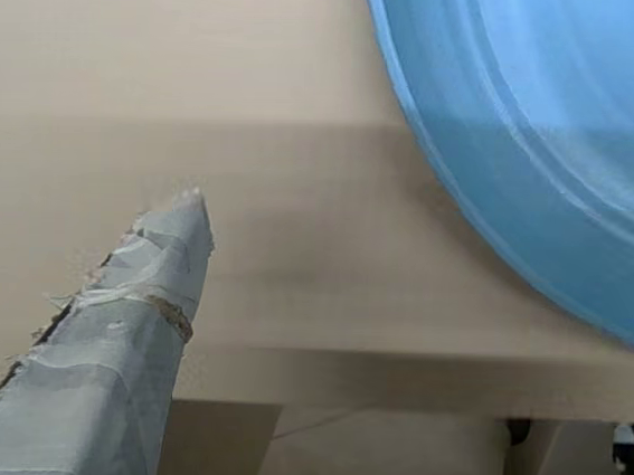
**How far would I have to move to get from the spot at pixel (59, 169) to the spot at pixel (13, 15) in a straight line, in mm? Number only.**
37

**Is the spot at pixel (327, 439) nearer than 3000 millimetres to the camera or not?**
yes

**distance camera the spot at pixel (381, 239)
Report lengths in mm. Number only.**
178

